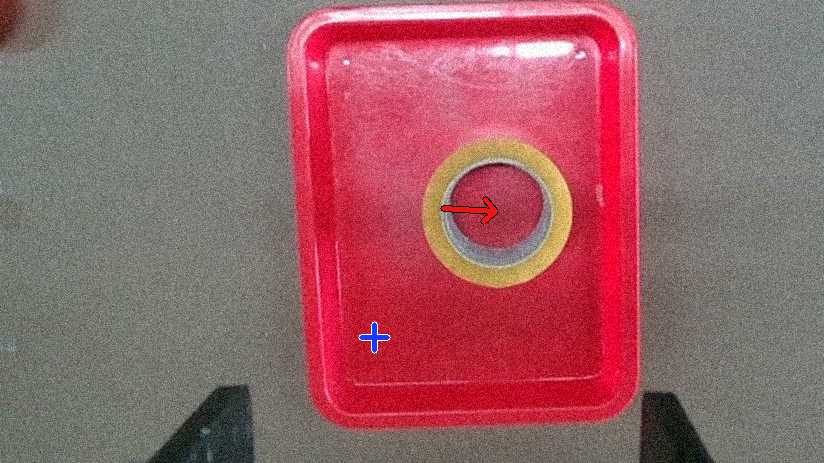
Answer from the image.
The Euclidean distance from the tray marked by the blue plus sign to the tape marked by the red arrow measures 14.8 cm.
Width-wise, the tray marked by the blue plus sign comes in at 26.5 cm.
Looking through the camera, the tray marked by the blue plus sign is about 55.7 cm away.
